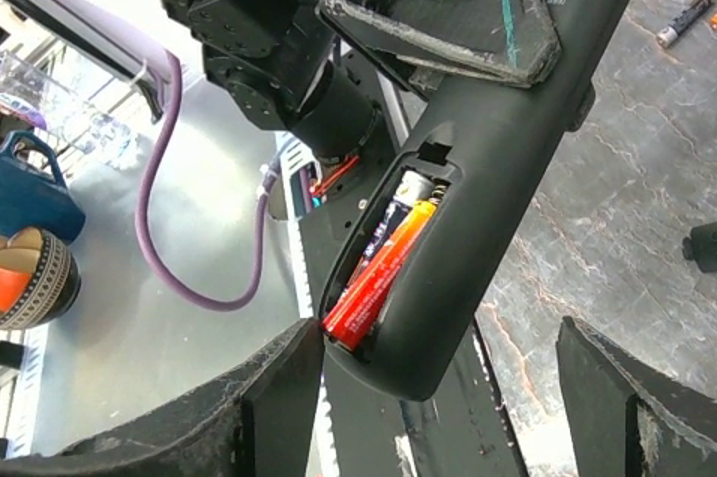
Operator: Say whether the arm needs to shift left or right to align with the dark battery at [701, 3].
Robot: Right
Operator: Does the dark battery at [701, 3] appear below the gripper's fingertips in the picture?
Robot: No
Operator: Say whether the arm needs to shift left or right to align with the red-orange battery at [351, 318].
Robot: Left
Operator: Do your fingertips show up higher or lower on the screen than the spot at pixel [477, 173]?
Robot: Lower
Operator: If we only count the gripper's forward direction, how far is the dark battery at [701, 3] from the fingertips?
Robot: 273 millimetres
